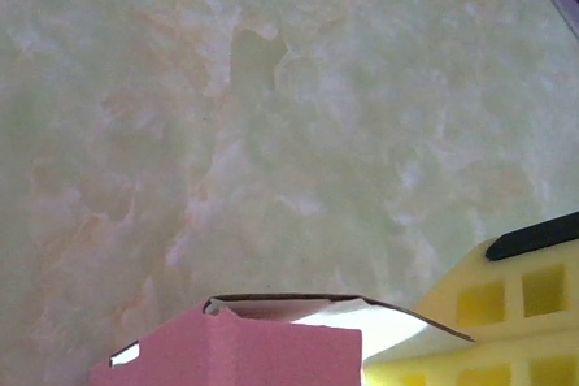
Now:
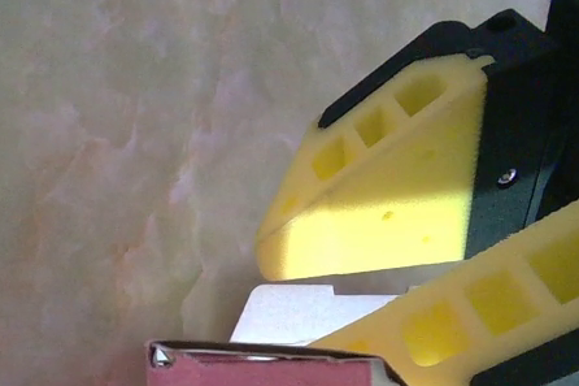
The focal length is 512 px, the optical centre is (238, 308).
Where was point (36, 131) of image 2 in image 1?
[44, 212]
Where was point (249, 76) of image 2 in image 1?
[245, 146]
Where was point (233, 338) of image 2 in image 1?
out of view
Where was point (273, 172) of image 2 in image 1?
[270, 230]
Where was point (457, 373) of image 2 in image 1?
moved
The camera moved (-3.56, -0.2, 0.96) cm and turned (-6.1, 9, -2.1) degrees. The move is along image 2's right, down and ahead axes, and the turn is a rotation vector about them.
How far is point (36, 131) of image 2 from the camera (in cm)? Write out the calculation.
Match in image 1: (44, 212)
Lens distortion: small
With the camera's turn undone = (44, 212) rotated by (6.1, -9, 2.1) degrees = (-57, 135)
Disparity in x = -57 - 36 = -93 px
Pixels from centre = -57 - 238 = -295 px
Depth = (focal length * move right - pixels from centre * move ahead) / disparity = (512 * (-3.56) - (-295) * 0.96) / (-93) = (-1822.72 - (-283.2)) / (-93) = -1539.52 / (-93) = 16.6 cm
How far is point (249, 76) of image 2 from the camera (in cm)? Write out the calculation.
Match in image 1: (245, 146)
Lens distortion: small
With the camera's turn undone = (245, 146) rotated by (6.1, -9, 2.1) degrees = (170, 81)
Disparity in x = 170 - 249 = -79 px
Pixels from centre = 170 - 238 = -68 px
Depth = (focal length * move right - pixels from centre * move ahead) / disparity = (512 * (-3.56) - (-68) * 0.96) / (-79) = (-1822.72 - (-65.28)) / (-79) = -1757.44 / (-79) = 22.2 cm
